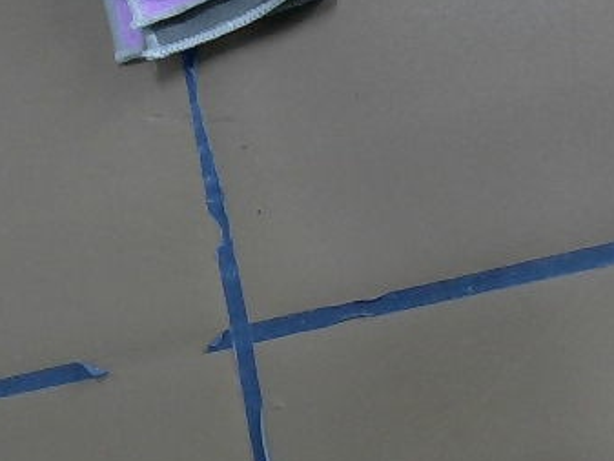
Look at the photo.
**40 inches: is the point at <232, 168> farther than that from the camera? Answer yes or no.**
no

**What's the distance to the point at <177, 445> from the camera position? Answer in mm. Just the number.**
421

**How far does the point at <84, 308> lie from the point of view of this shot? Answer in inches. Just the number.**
17.4

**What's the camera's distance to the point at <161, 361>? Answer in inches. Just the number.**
16.8

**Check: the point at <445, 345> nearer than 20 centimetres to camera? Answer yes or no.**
no

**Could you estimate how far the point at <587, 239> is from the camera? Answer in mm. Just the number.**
372

